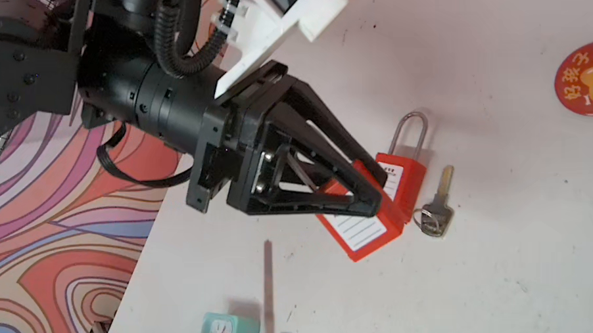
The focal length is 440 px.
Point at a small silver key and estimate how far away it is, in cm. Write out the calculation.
Pixel: (434, 215)
Edges: (425, 234), (452, 175)
Apparent span = sqrt((452 - 425)^2 + (234 - 175)^2) = 65 px
Physical span: about 4.7 cm
Depth = focal length * physical span / apparent span = 440 * 4.7 / 65 = 31.8 cm
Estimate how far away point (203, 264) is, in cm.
56.4
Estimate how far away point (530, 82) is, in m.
0.32
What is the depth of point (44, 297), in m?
0.72
